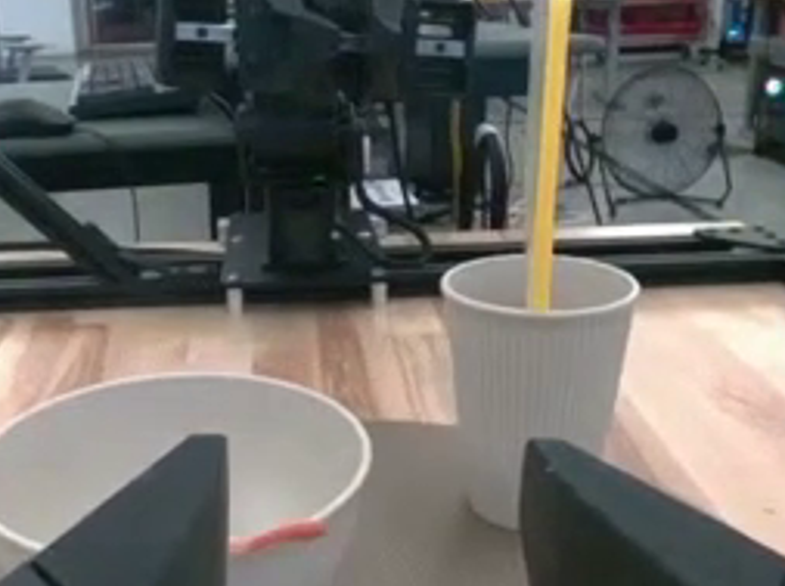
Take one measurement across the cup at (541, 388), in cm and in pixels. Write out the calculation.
Real size ≈ 6.6 cm
Edges: (458, 397), (619, 381)
Apparent size = √((619 − 458)² + (397 − 381)²) = 162 px
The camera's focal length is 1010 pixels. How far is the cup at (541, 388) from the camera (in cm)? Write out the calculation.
Depth = focal length × real size ÷ apparent size = 1010 × 6.6 ÷ 162 = 41.1 cm
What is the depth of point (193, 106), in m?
1.195
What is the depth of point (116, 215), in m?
1.133
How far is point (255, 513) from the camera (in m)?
0.423
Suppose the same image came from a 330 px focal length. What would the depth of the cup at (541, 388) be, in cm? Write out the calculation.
Depth = focal length × real size ÷ apparent size = 330 × 6.6 ÷ 162 = 13.4 cm
